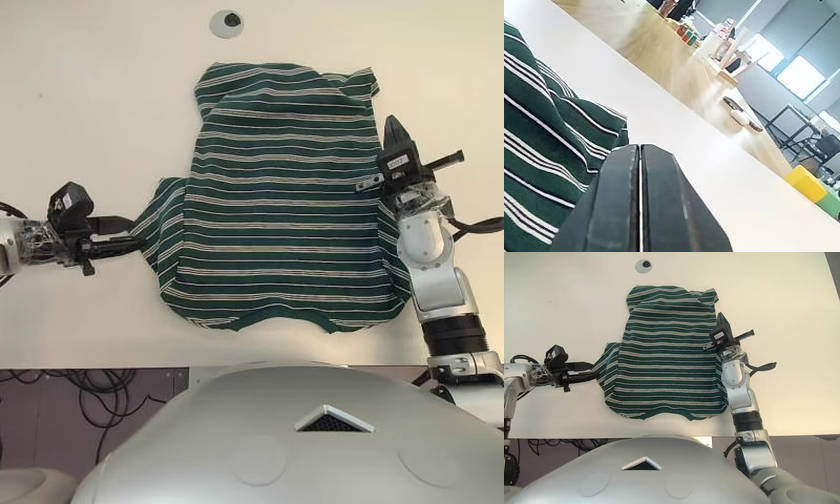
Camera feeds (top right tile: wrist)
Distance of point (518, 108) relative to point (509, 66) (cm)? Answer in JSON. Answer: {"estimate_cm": 3}
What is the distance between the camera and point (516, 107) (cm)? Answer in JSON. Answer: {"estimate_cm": 18}
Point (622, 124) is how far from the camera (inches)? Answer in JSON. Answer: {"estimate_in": 11}
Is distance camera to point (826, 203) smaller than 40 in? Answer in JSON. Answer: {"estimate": true}
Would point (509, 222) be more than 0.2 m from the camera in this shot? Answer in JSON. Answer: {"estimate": false}
